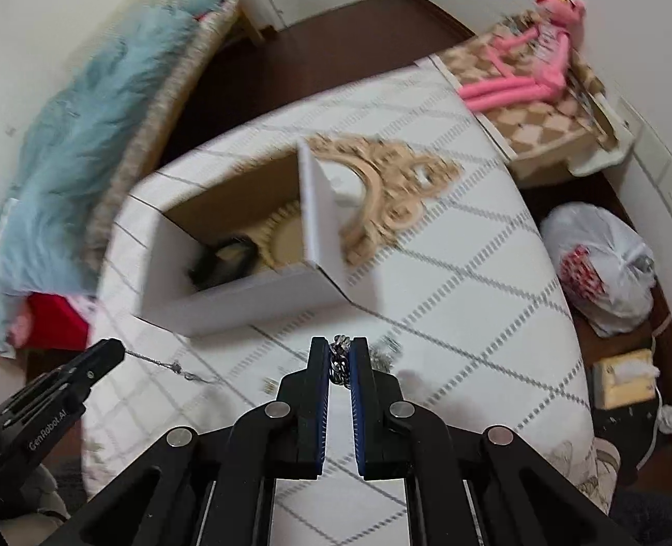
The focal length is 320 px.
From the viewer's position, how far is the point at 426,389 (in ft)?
0.671

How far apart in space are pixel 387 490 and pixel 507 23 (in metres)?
1.010

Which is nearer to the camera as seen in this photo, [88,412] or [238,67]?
[88,412]

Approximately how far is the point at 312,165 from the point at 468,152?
15.2cm

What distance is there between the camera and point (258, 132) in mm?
409

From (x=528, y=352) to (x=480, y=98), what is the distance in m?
0.614

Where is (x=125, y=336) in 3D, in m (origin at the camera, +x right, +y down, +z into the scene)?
(-0.268, 0.083, 0.337)

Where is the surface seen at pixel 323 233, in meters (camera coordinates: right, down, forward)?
(-0.009, -0.028, 0.222)

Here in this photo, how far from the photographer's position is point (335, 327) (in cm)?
24.9

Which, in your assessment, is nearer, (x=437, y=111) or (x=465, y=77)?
(x=437, y=111)

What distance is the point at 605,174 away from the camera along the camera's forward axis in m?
0.537

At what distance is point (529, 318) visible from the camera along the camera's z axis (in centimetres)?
19.6

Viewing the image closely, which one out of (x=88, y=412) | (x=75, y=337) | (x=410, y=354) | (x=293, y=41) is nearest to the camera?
(x=410, y=354)

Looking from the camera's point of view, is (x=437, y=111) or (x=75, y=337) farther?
(x=75, y=337)

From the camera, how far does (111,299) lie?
38.0 cm

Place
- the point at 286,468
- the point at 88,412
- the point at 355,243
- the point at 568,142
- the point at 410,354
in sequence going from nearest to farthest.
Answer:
1. the point at 286,468
2. the point at 410,354
3. the point at 355,243
4. the point at 88,412
5. the point at 568,142

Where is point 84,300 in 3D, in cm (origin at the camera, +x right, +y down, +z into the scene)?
(-49.0, 5.8, 47.6)

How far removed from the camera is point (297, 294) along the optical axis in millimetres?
230

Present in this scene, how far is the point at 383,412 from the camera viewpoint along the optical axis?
0.076 m

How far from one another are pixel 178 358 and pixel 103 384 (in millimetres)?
160

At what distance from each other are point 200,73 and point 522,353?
1.359 metres

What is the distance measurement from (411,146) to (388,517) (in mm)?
328

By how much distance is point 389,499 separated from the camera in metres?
0.178
